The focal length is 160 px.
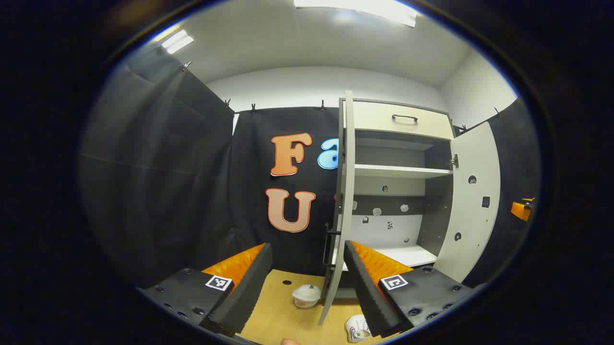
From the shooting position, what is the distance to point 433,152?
0.594 metres

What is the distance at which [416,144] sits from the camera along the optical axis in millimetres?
612

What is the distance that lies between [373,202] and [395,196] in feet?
0.449

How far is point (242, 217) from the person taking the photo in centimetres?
93.1

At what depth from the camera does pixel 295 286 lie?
78.5cm

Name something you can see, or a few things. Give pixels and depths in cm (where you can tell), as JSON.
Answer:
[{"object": "bottom shelf", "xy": [407, 254], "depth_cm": 54.5}, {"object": "shoe cabinet", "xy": [403, 120], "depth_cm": 49.7}, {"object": "small white lidded bowl", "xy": [306, 295]}, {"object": "wooden floor", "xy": [278, 316]}]

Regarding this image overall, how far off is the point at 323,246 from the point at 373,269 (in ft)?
3.137

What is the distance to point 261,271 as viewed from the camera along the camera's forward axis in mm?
104

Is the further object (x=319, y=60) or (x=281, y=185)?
(x=319, y=60)

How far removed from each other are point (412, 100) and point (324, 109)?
1.579 m

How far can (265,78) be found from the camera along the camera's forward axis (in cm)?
168.7

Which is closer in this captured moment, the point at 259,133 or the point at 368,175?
the point at 368,175

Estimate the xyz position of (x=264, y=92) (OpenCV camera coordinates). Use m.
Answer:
(-0.547, -1.212, 1.655)

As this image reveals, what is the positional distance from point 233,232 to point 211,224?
0.202m

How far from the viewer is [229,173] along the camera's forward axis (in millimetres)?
960

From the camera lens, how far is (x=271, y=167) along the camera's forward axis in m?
0.973

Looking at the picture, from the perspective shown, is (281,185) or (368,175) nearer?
(368,175)

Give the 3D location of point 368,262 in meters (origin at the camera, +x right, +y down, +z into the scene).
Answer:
(0.049, 0.079, 0.097)
